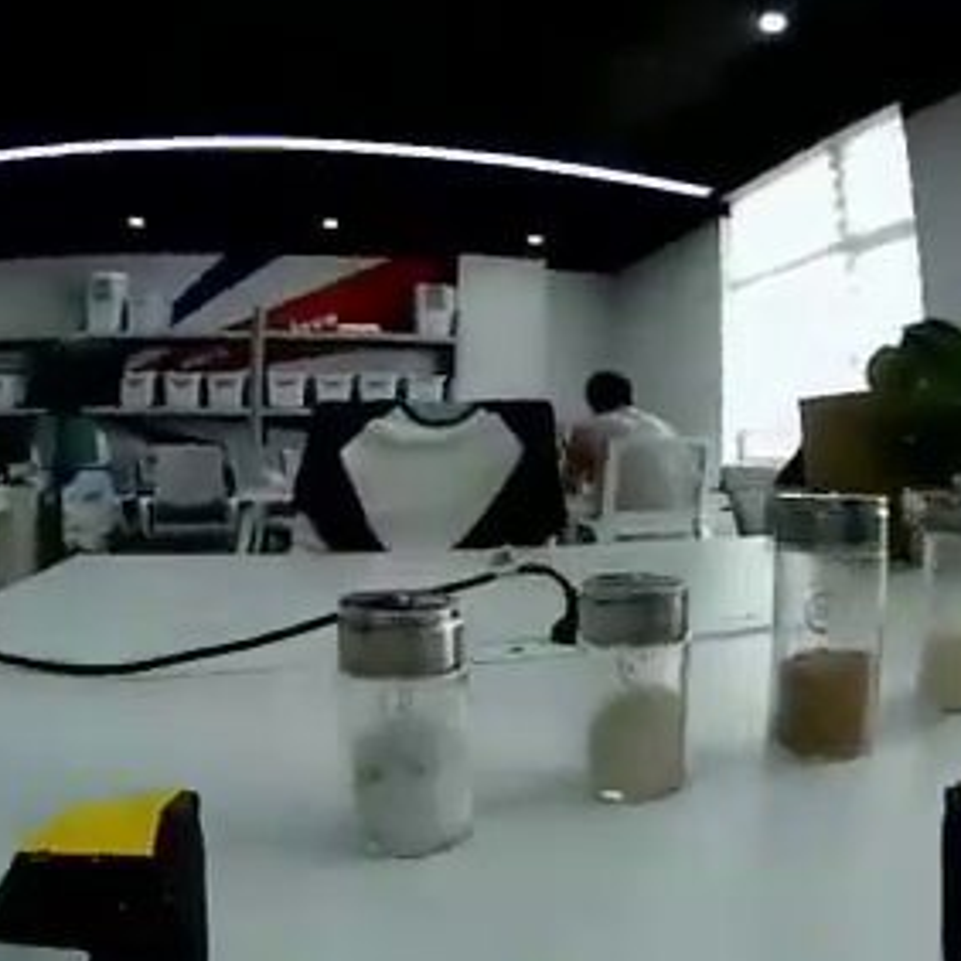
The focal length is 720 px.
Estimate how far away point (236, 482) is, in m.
4.390
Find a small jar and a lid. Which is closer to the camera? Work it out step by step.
Small jar: pixel (400, 638), depth: about 21.9 cm
Lid: pixel (628, 608), depth: about 27.1 cm
Compare the depths: 21.9 < 27.1
Closer: small jar
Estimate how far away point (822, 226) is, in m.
3.515
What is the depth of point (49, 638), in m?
0.436
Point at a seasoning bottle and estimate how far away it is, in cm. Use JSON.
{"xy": [833, 536], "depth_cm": 30.0}
